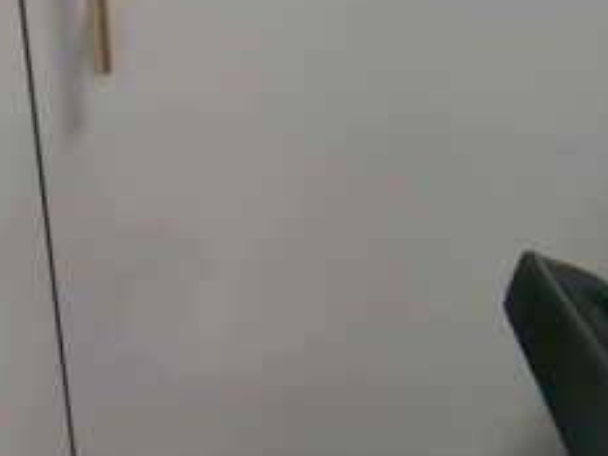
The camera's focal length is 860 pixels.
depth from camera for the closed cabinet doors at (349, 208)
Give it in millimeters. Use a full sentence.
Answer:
The camera sees the closed cabinet doors at (349, 208) at a depth of 535 mm.
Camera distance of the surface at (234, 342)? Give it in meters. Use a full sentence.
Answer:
The camera sees the surface at (234, 342) at a depth of 0.578 m.
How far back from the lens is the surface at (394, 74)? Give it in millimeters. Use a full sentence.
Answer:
The range from the camera to the surface at (394, 74) is 493 mm.
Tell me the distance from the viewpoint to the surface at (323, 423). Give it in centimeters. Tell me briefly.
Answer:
The surface at (323, 423) is at a depth of 63.5 cm.
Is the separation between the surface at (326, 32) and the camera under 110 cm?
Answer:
yes
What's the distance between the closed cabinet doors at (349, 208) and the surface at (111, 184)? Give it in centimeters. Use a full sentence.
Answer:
The 3D distance between the closed cabinet doors at (349, 208) and the surface at (111, 184) comes to 14.4 cm.
